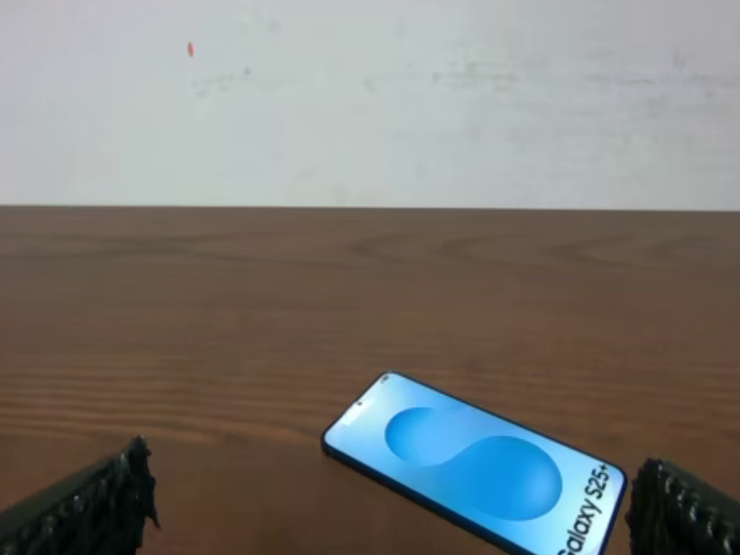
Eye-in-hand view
In this image, how far are the gripper's fingertips from the phone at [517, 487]? I need it in cm. Answer: 21cm
